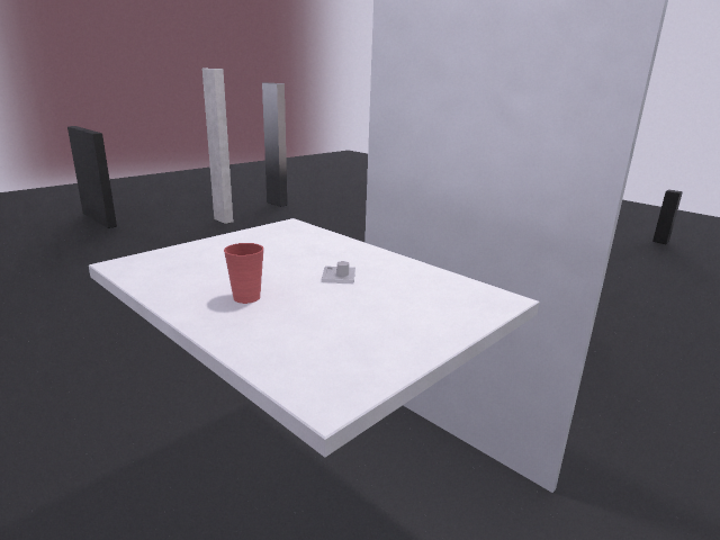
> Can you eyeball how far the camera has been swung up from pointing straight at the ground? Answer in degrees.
68 deg.
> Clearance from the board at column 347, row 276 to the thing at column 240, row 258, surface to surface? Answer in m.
0.128 m.
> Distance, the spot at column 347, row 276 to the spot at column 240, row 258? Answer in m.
0.237 m.
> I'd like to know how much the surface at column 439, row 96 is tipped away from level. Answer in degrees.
90 deg.
